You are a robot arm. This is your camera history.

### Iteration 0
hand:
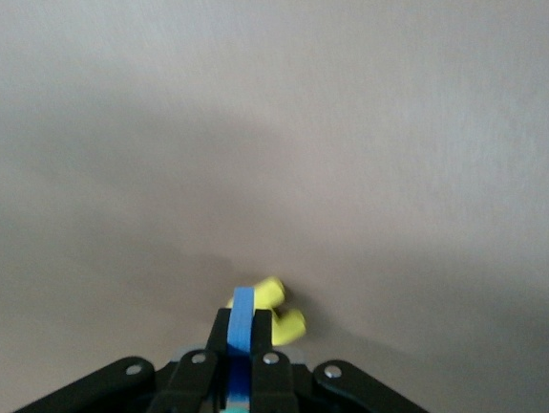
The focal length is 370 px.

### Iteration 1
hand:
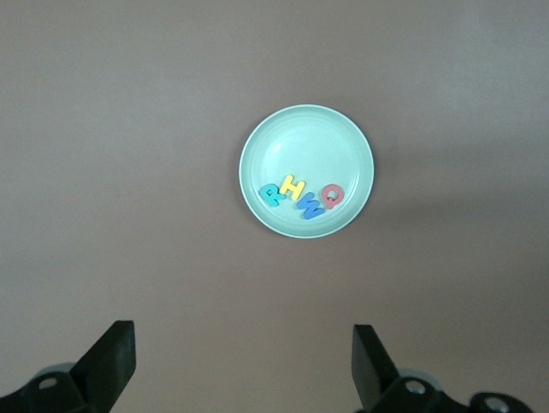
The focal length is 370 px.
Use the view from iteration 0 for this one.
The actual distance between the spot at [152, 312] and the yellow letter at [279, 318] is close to 7.0 centimeters.
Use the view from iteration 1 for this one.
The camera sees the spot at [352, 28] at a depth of 53.6 centimeters.
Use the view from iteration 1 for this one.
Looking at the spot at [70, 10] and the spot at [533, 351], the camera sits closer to the spot at [70, 10].
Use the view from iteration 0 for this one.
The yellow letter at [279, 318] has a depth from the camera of 18.9 centimeters.
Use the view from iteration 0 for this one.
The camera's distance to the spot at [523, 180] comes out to 16.8 centimeters.
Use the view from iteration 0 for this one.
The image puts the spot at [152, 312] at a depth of 20.0 centimeters.
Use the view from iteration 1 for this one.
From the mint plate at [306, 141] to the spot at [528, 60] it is 34.2 centimeters.
